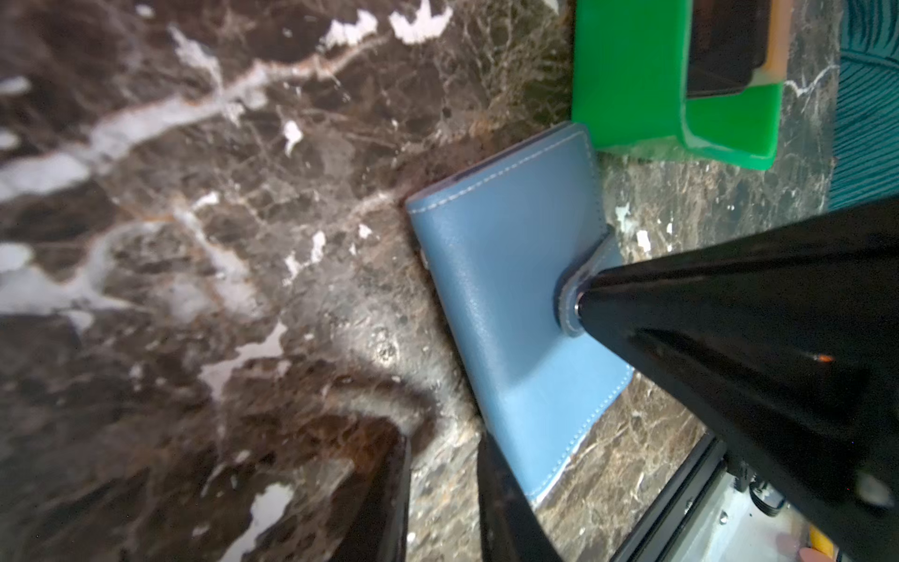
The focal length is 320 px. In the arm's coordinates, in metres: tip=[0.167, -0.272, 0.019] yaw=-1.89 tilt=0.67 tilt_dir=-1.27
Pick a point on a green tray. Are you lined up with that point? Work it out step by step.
Green tray: at (641, 118)
Where the gripper would land if lowered vertically: (422, 437)
Offset right in the image: about 0.059 m
Offset up in the image: about 0.094 m
Image right, in the arm's axes = (cos(yaw), sin(yaw)) = (cos(-1.89), sin(-1.89)) = (-0.314, -0.949)
Image up, in the arm's axes = (-sin(yaw), cos(yaw)) = (0.949, -0.314)
Move = offset right * image right + offset up * image up = 0.059 * (-0.314, -0.949) + 0.094 * (0.949, -0.314) = (0.071, -0.086) m
New position = tip + move = (0.167, -0.272) + (0.071, -0.086) = (0.238, -0.358) m
Length of the move = sqrt(0.071^2 + (-0.086)^2) = 0.112 m
Lined up (within 0.02 m)? 0.112 >= 0.02, so no
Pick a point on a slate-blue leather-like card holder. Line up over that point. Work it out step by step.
Slate-blue leather-like card holder: at (510, 227)
Where the gripper would land if lowered vertically: (422, 437)
Offset right in the image: about 0.019 m
Offset up in the image: about 0.062 m
Image right, in the arm's axes = (cos(yaw), sin(yaw)) = (cos(-1.89), sin(-1.89)) = (-0.314, -0.949)
Image up, in the arm's axes = (-sin(yaw), cos(yaw)) = (0.949, -0.314)
Move = offset right * image right + offset up * image up = 0.019 * (-0.314, -0.949) + 0.062 * (0.949, -0.314) = (0.053, -0.037) m
New position = tip + move = (0.167, -0.272) + (0.053, -0.037) = (0.220, -0.309) m
Length of the move = sqrt(0.053^2 + (-0.037)^2) = 0.065 m
Lined up to begin with (within 0.02 m)? 0.065 >= 0.02, so no
